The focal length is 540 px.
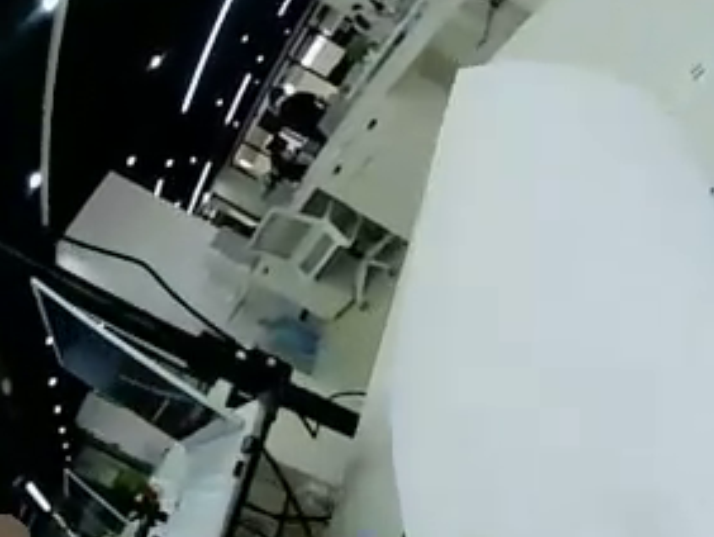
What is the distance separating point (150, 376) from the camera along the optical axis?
47.8 cm

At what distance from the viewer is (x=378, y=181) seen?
2706mm

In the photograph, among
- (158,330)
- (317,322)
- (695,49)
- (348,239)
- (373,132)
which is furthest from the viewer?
(317,322)

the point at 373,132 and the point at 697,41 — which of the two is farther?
the point at 373,132

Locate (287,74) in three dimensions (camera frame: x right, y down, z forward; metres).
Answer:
(-0.756, -2.074, 5.424)

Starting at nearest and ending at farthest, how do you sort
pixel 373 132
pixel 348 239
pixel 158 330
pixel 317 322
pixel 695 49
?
pixel 695 49
pixel 158 330
pixel 373 132
pixel 348 239
pixel 317 322

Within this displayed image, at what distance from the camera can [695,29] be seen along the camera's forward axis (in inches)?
14.62

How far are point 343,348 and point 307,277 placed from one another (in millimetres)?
505

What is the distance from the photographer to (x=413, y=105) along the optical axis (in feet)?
8.569

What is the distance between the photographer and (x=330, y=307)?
3.535 metres

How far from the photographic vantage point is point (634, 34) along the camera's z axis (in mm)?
476

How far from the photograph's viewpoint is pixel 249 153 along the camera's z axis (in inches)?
216.13

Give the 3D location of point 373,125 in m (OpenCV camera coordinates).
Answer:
(0.073, -0.704, 2.563)

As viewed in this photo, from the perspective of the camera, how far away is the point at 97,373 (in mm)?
584

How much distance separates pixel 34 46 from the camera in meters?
2.726

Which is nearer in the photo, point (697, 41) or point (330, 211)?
point (697, 41)

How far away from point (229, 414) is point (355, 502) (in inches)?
6.23

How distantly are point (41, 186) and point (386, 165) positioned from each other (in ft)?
9.029

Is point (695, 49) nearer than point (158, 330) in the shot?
Yes

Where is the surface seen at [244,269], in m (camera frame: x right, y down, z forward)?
(-0.806, -0.001, 3.779)

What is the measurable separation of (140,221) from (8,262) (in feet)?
13.411

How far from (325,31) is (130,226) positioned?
284.2cm

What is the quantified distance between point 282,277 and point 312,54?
9.838ft
